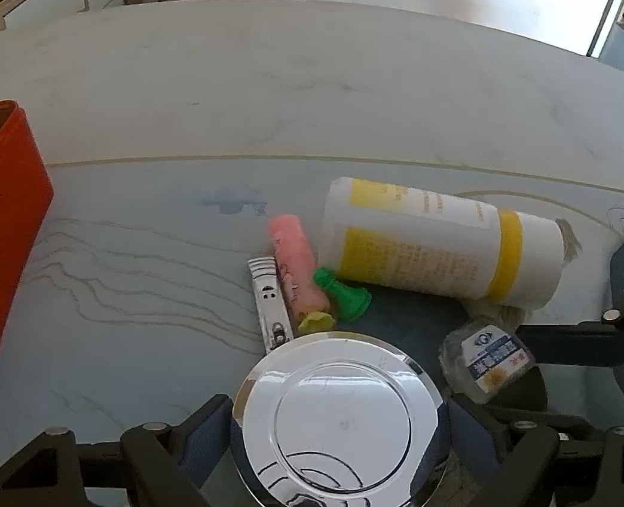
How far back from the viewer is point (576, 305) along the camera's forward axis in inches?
8.22

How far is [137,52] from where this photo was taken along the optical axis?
35.8 centimetres

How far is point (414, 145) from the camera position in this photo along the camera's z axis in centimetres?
28.4

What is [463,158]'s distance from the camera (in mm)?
280

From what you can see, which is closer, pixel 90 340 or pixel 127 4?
pixel 90 340

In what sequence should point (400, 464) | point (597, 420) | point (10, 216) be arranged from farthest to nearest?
point (10, 216), point (597, 420), point (400, 464)

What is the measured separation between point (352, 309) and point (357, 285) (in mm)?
17

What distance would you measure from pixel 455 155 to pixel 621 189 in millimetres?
143

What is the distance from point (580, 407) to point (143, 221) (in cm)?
23.7

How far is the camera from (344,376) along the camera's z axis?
5.77 inches

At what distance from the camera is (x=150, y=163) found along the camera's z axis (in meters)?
0.257

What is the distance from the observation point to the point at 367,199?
0.179 meters

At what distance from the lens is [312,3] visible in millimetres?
448

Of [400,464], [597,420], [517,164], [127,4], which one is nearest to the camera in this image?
[400,464]

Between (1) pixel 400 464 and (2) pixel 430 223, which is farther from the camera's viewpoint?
(2) pixel 430 223

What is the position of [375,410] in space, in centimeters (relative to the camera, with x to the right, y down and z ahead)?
(2.0, 5.1, 13.9)

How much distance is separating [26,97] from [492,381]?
1.319 ft

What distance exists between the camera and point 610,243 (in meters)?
0.243

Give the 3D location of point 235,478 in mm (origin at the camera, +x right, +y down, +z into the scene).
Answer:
(-29, 81, 147)

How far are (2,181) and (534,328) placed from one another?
10.12 inches

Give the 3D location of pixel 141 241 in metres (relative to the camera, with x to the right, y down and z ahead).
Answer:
(-0.087, -0.007, 0.217)

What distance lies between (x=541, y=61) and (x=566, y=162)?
20.5 centimetres

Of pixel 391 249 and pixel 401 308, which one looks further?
pixel 401 308
